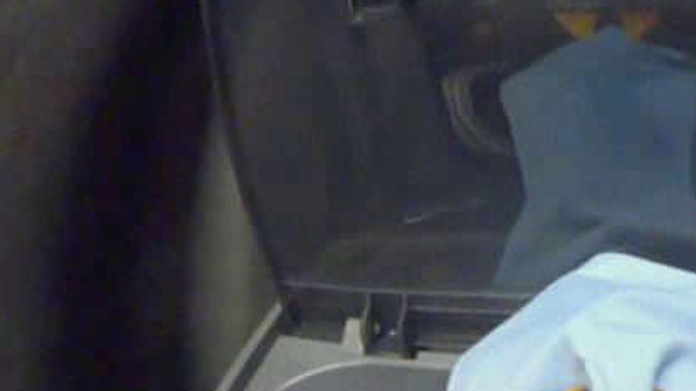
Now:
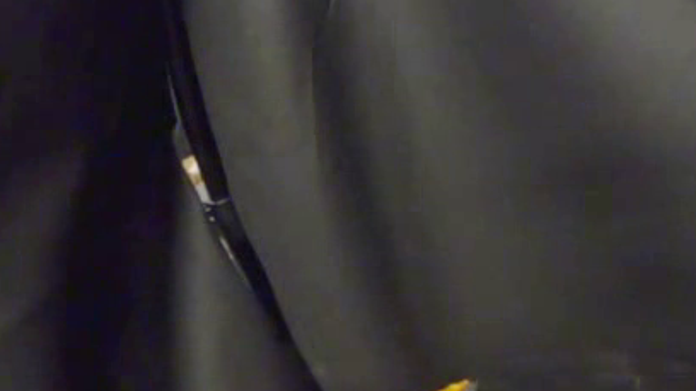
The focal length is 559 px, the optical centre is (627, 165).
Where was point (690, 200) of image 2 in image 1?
out of view
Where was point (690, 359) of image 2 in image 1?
hidden
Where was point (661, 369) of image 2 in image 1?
hidden
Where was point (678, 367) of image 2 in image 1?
hidden
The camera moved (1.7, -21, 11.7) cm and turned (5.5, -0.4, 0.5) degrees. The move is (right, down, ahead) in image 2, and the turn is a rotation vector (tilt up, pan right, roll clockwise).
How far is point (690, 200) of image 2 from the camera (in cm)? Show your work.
Same point in image 1: out of view, so can't triangulate
Depth by eye ≈ 31.1 cm
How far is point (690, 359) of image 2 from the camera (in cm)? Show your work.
Same point in image 1: hidden, so can't triangulate
Depth by eye ≈ 35.7 cm
